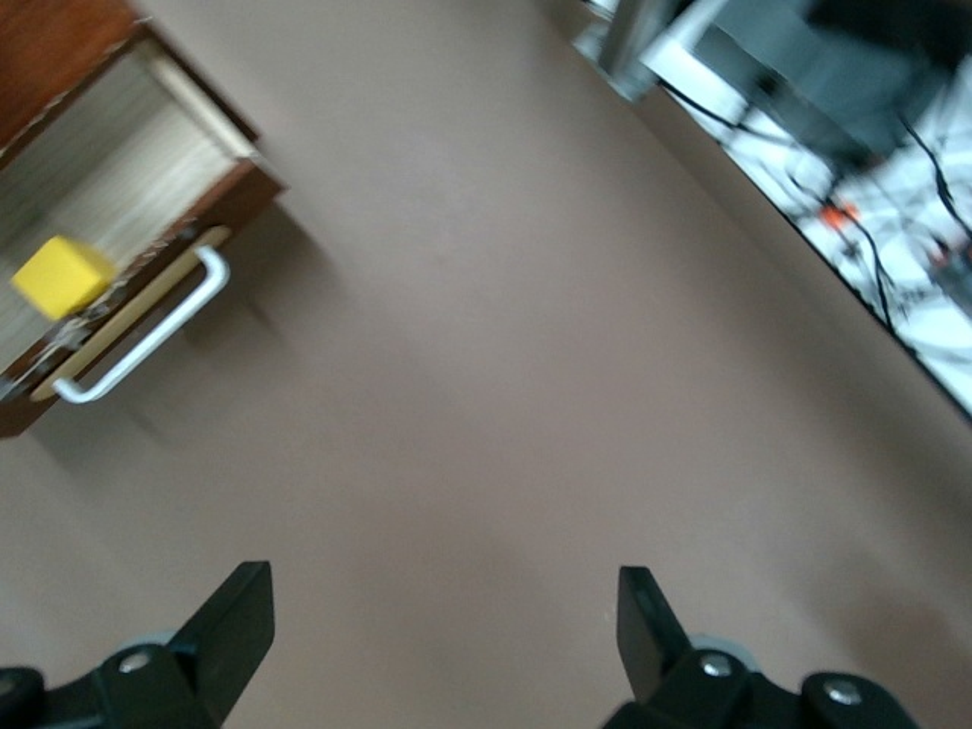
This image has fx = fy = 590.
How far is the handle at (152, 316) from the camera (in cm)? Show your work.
Real size ≈ 16.7 cm
Edges: (64, 397), (219, 256)
Apparent size = sqrt((219 - 64)^2 + (397 - 256)^2) = 210 px
Depth = focal length * real size / apparent size = 590 * 16.7 / 210 = 46.9 cm
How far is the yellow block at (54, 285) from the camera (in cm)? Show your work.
Real size ≈ 6.5 cm
Edges: (34, 306), (93, 247)
Apparent size = sqrt((93 - 34)^2 + (306 - 247)^2) = 83 px
Depth = focal length * real size / apparent size = 590 * 6.5 / 83 = 46.2 cm
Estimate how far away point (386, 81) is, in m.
0.62
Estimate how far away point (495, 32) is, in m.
0.62
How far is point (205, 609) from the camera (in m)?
0.12
